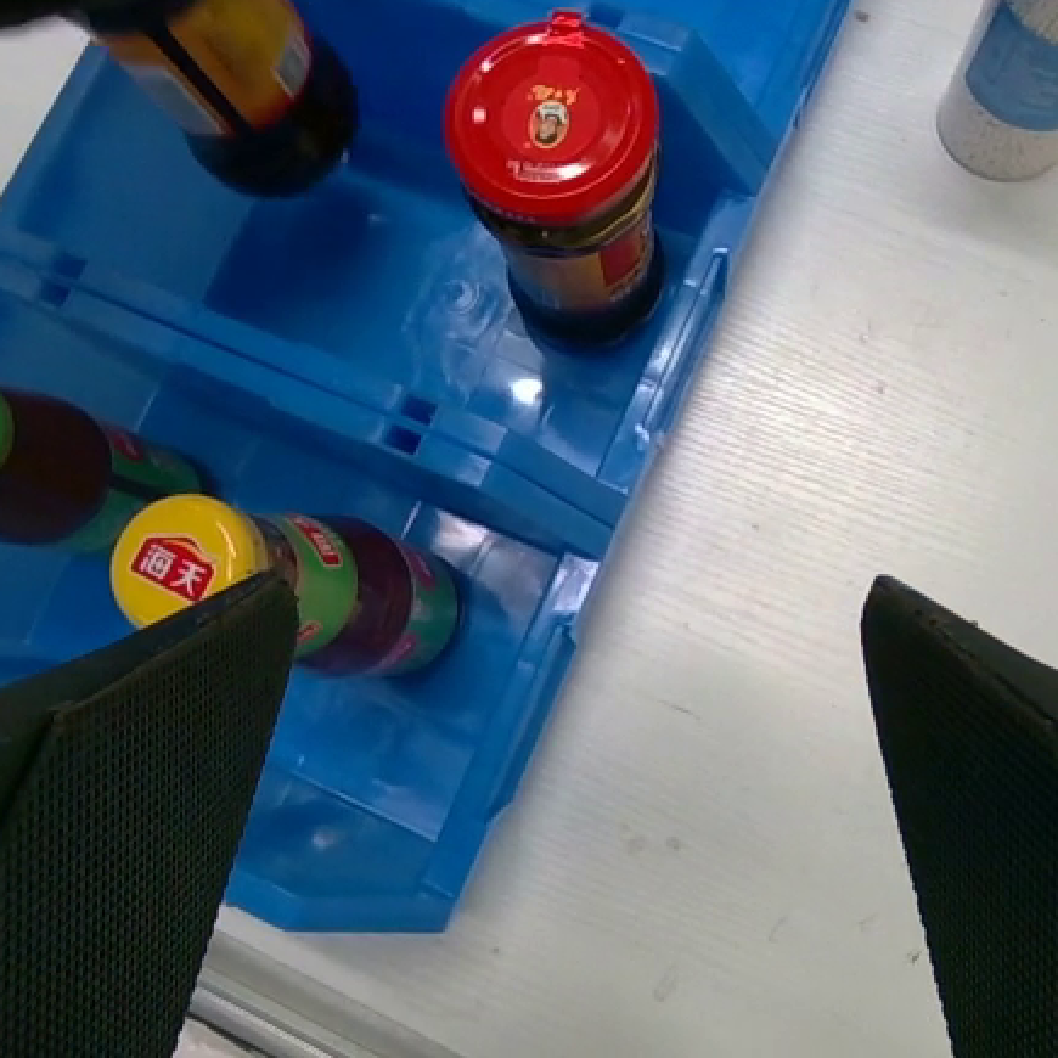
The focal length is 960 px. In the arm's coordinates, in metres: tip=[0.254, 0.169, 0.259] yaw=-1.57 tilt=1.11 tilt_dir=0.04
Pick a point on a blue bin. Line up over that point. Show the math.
Blue bin: at (88, 305)
Going straight down, the gripper lands at: (653, 663)
Error right in the image ≈ -0.185 m
Error up in the image ≈ 0.112 m
Image right, in the arm's axes = (cos(yaw), sin(yaw)) = (cos(-1.57), sin(-1.57)) = (0.001, -1.000)
Image up, in the arm's axes = (-sin(yaw), cos(yaw)) = (1.000, 0.001)
Move = error right · image right + error up · image up = -0.185 · (0.001, -1.000) + 0.112 · (1.000, 0.001) = (0.112, 0.185) m
New position = tip + move = (0.254, 0.169) + (0.112, 0.185) = (0.366, 0.354) m
Length of the move = √(0.112² + 0.185²) = 0.216 m
Lined up already (within 0.02 m)? 0.216 ≥ 0.02, so no
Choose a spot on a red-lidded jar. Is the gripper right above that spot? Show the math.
Red-lidded jar: at (553, 108)
Going straight down, the gripper lands at: (653, 663)
Error right in the image ≈ -0.023 m
Error up in the image ≈ 0.159 m
Image right, in the arm's axes = (cos(yaw), sin(yaw)) = (cos(-1.57), sin(-1.57)) = (0.001, -1.000)
Image up, in the arm's axes = (-sin(yaw), cos(yaw)) = (1.000, 0.001)
Move = error right · image right + error up · image up = -0.023 · (0.001, -1.000) + 0.159 · (1.000, 0.001) = (0.159, 0.023) m
New position = tip + move = (0.254, 0.169) + (0.159, 0.023) = (0.413, 0.192) m
Length of the move = √(0.159² + 0.023²) = 0.161 m
Lined up (within 0.02 m)? 0.161 ≥ 0.02, so no
